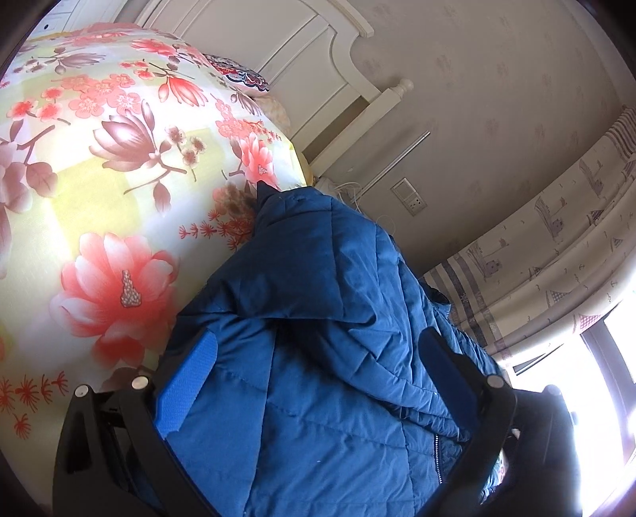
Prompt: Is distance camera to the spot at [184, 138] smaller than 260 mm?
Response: Yes

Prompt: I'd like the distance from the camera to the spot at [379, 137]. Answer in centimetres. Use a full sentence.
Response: Measured from the camera, the spot at [379, 137] is 88.1 cm away.

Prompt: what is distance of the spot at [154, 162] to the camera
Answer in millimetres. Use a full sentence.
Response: From the lens, the spot at [154, 162] is about 129 mm away.

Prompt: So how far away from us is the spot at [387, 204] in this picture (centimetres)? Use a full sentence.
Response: Looking through the camera, the spot at [387, 204] is about 103.5 cm away.

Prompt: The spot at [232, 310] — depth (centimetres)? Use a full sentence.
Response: Looking through the camera, the spot at [232, 310] is about 12.2 cm away.

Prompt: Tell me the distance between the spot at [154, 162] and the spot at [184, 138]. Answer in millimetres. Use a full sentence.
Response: Measured in 3D, the distance from the spot at [154, 162] to the spot at [184, 138] is 43 mm.

